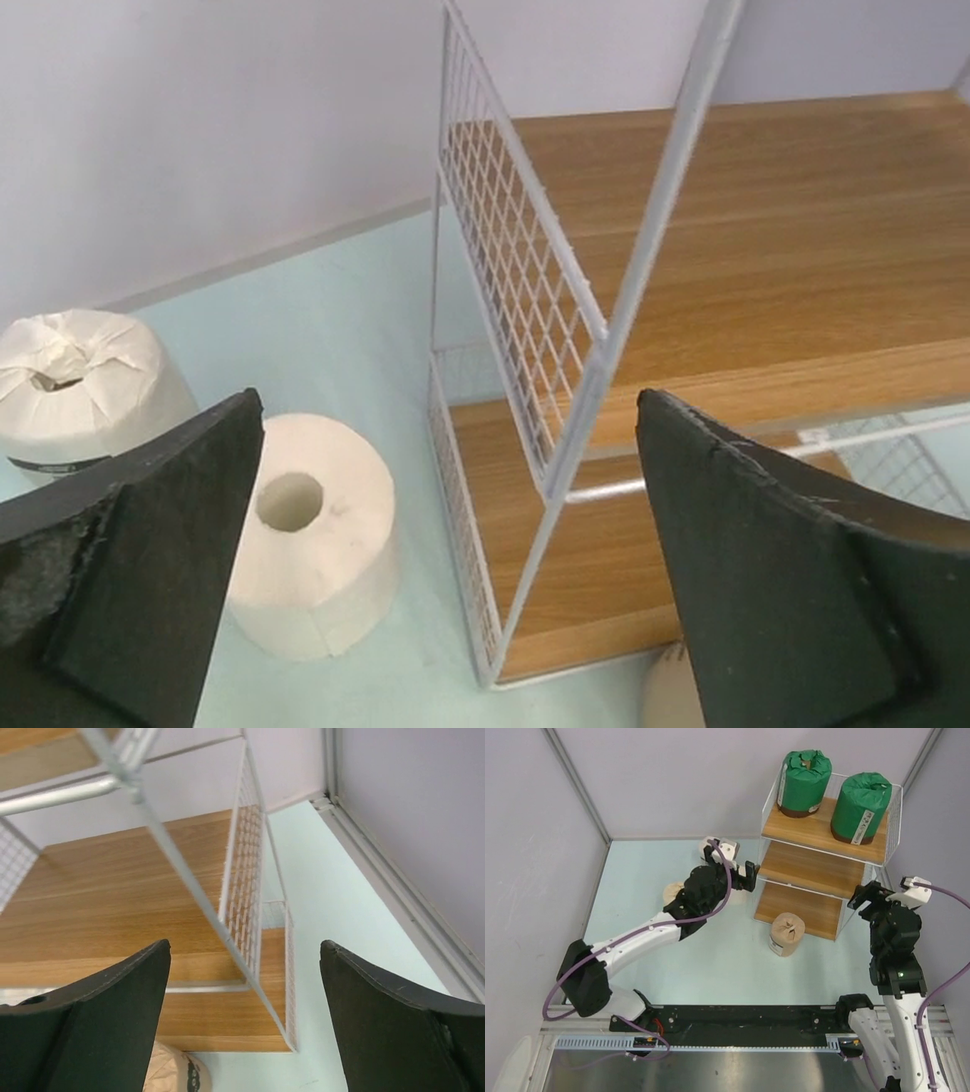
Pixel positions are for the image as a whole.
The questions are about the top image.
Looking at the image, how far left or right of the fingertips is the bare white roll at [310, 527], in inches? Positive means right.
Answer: -2.8
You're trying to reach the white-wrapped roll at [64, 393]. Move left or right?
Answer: left
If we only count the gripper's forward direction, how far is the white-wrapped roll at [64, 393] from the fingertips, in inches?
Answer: 4.9
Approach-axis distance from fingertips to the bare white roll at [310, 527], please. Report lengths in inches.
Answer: 2.1
